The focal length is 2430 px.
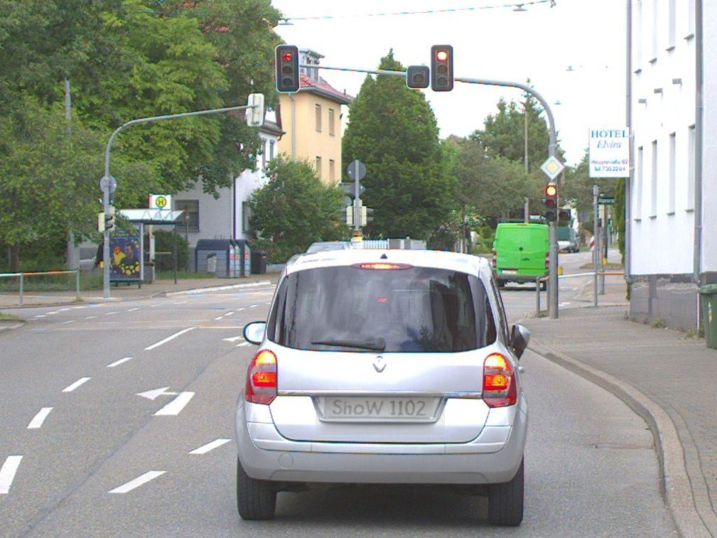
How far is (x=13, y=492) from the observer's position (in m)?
16.0

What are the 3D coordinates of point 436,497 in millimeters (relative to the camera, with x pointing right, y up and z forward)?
(442, -1289, 13811)

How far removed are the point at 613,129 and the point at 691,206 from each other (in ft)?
17.5

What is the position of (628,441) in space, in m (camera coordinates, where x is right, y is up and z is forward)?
(2.28, -1.45, 20.51)

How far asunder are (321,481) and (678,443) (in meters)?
6.86

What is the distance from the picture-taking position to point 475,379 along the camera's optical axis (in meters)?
13.2

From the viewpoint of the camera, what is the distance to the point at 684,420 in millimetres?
21799

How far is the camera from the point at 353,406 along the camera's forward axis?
13216 millimetres

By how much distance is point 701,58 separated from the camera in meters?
42.6

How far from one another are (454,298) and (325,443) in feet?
3.47

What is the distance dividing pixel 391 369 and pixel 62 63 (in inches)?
1701

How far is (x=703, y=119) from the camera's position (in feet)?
138

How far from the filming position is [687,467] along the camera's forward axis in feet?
55.7

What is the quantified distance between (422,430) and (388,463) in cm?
26

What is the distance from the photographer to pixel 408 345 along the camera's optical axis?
1316cm

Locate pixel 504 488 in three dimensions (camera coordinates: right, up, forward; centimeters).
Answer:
(79, -118, 1317)

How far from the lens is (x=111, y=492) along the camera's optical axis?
1586 cm
